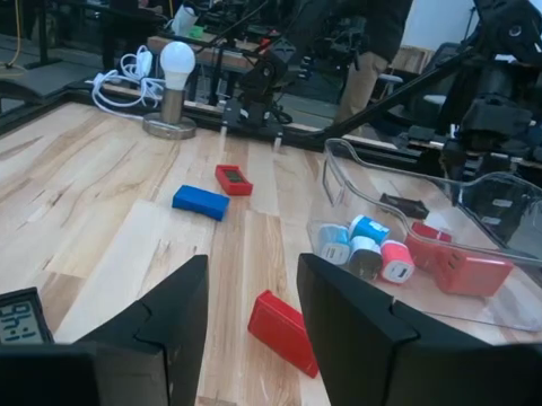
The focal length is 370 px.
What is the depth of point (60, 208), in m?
0.394
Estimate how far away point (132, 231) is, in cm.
38.2
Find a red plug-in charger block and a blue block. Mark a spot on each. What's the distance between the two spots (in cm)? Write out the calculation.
Red plug-in charger block: at (469, 274), depth ≈ 36.4 cm
Blue block: at (193, 199), depth ≈ 43.6 cm
Difference in the image plane ≈ 29.3 cm
Depth difference = 43.6 − 36.4 = 7.2 cm
Distance = √(difference in the image plane² + depth difference²) = √(29.3² + 7.2²) = 30.2 cm
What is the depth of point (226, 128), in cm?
72.0
